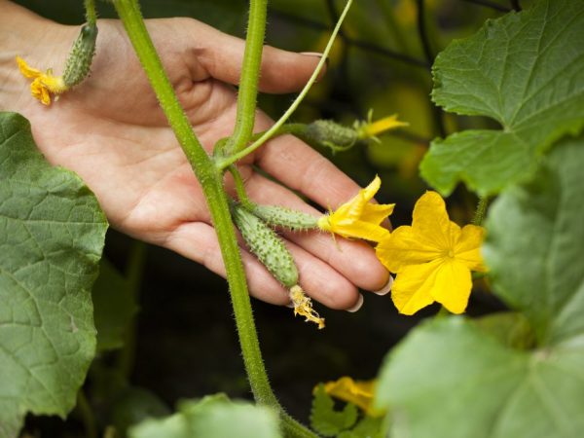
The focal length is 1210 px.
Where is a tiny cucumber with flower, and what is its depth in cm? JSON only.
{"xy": [274, 259], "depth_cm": 48.2}
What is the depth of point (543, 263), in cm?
37.4
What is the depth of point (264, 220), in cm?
49.3
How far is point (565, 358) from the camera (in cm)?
36.7
